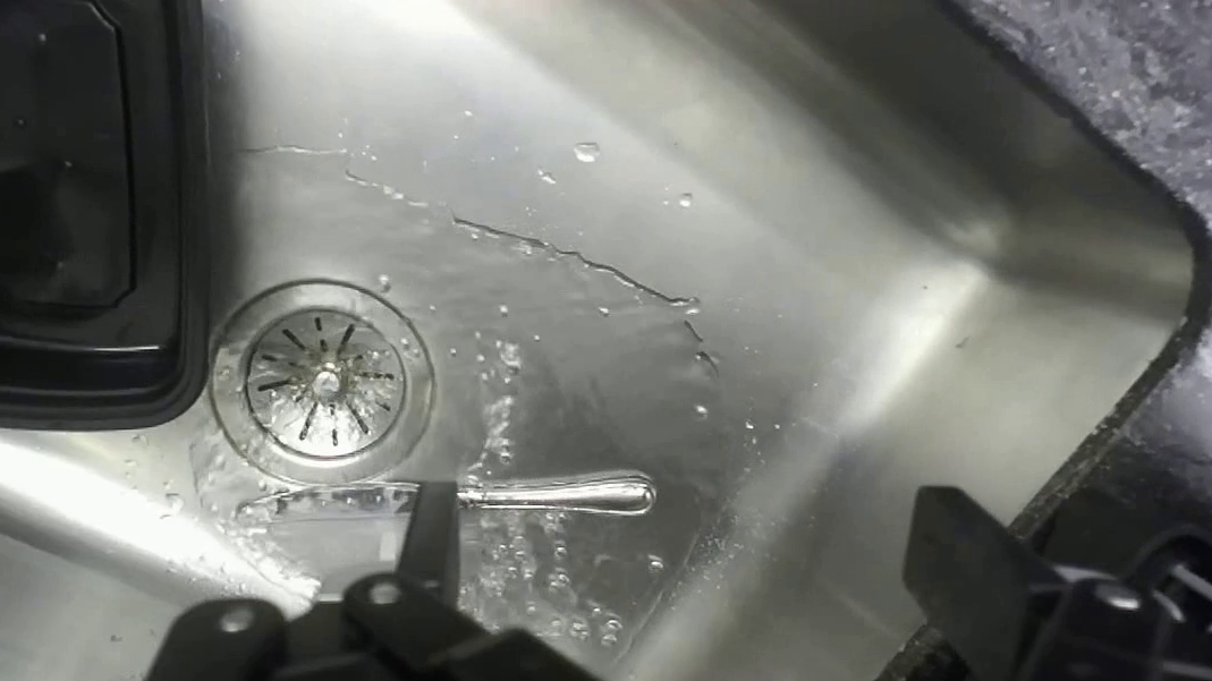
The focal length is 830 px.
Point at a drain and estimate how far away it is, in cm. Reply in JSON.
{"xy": [323, 400], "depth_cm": 43.5}
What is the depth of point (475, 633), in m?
0.103
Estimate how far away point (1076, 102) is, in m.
0.278
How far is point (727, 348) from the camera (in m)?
0.443
